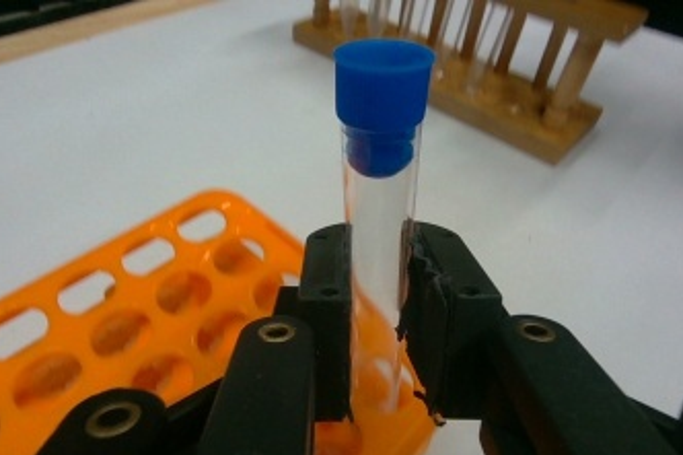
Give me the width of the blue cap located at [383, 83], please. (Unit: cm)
1.3 centimetres.
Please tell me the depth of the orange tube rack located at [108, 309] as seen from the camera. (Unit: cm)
14.2 centimetres.
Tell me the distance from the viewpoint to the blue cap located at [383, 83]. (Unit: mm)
62 millimetres.
